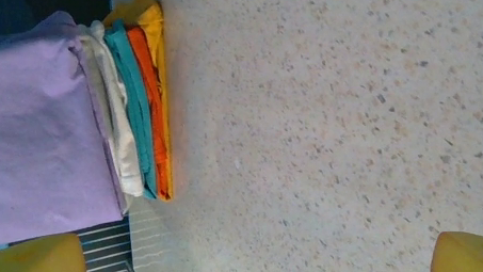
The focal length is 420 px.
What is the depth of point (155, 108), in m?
0.473
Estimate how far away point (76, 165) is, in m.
0.430
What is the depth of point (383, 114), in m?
0.192
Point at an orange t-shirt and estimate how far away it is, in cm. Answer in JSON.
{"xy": [137, 36], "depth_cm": 45.3}
